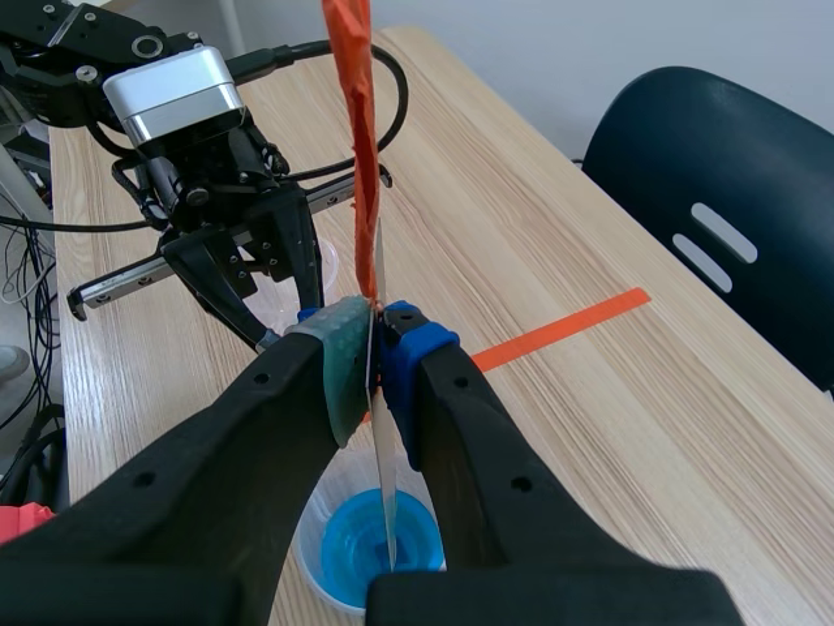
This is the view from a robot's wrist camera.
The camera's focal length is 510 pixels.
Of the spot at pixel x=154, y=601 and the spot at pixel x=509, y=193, the spot at pixel x=509, y=193 is lower.
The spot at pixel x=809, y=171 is 76 mm above the work surface.
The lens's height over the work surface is 400 mm.
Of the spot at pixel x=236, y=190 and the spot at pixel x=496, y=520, the spot at pixel x=236, y=190 is lower.
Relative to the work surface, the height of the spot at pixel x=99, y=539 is 343 mm.
